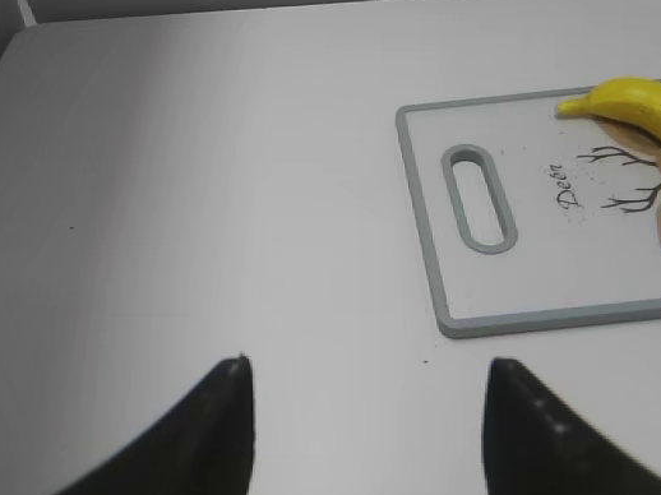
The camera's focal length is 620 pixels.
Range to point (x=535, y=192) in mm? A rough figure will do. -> 456
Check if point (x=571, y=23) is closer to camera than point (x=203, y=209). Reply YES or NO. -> NO
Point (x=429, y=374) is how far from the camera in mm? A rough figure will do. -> 378
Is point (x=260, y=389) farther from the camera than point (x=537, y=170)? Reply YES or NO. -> NO
